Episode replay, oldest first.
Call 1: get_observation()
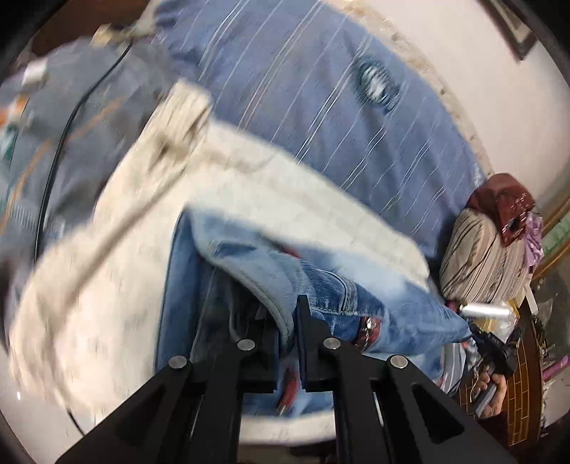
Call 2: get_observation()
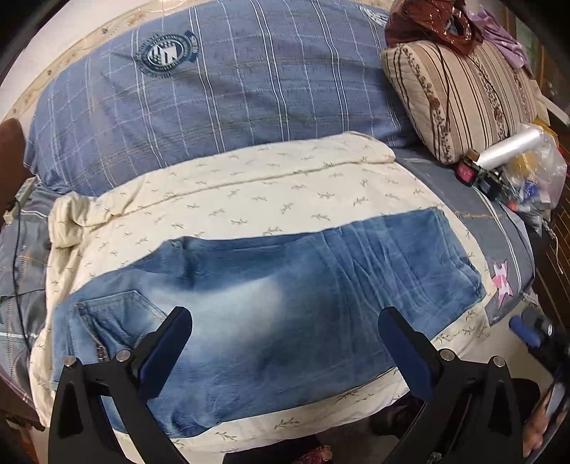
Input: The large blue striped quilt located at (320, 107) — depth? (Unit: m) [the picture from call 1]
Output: The camera is 0.420 meters from the large blue striped quilt located at (320, 107).
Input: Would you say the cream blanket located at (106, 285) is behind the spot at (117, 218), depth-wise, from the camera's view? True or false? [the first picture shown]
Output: False.
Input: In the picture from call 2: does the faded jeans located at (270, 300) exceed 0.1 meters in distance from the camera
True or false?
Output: True.
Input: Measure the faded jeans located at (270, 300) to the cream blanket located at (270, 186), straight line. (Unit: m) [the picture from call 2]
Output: Best guess: 0.211 meters.
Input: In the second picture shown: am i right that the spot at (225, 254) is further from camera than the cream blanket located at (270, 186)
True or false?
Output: False.
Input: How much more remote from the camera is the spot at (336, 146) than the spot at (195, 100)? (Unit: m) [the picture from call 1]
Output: Something like 0.193 meters.
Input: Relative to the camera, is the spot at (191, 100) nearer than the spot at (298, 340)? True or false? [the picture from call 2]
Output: False.
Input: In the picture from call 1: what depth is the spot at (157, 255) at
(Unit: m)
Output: It's 0.215 meters away.
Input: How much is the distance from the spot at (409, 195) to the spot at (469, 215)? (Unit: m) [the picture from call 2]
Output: I get 0.148 meters.
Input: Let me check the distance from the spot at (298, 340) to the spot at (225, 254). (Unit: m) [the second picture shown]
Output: Somewhere around 0.132 meters.
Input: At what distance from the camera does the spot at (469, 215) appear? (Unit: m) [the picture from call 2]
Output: The depth is 0.313 meters.
